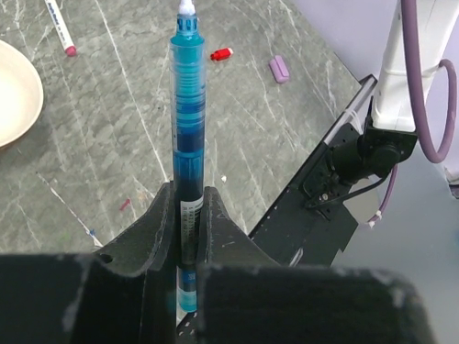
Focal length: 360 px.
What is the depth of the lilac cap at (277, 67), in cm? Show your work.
True span ≈ 4.5 cm
Endpoints: (273, 57), (284, 82)
Span in pixels = √((284 - 273)² + (82 - 57)²) = 27 px
Distance from the camera = focal length · true span / span in pixels = 360 · 4.5 / 27 = 60.0 cm
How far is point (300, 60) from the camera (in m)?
0.659
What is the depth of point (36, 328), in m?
0.035
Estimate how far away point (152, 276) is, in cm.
7.7
